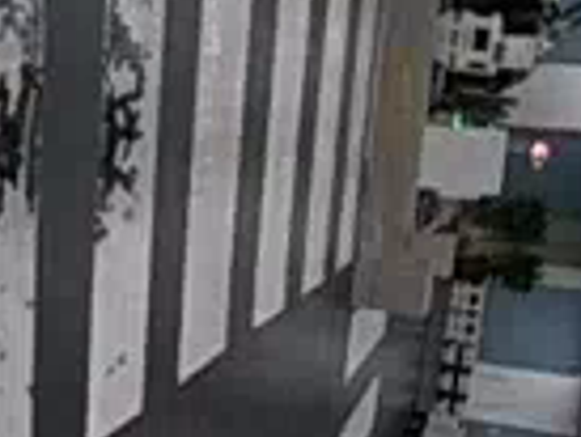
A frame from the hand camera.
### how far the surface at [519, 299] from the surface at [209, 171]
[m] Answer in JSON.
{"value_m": 11.67}

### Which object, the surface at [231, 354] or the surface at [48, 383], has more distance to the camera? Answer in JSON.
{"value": "surface at [231, 354]"}

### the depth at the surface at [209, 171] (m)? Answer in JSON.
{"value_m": 3.44}

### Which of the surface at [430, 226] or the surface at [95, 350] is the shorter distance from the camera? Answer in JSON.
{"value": "surface at [95, 350]"}

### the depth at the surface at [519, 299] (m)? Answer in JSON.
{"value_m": 14.38}

